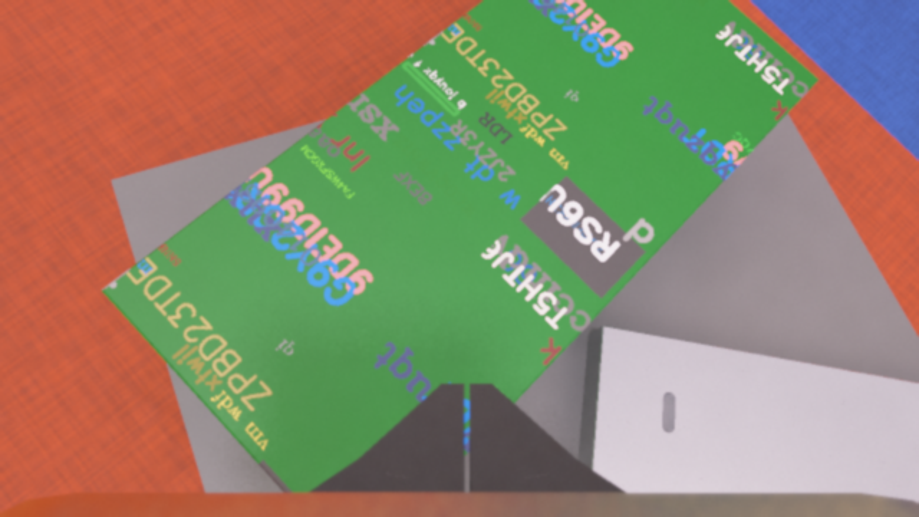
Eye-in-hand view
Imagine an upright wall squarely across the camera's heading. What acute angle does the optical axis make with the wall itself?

20 deg.

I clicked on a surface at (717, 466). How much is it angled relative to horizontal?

0 deg.

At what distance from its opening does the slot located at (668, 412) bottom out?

0.006 m.

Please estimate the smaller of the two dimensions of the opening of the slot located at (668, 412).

0.006 m.

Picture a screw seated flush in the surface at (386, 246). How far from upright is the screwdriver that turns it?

0 deg.

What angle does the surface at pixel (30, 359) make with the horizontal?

0 deg.

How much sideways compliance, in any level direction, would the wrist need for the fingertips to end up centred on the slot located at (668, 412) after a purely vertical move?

0.106 m.

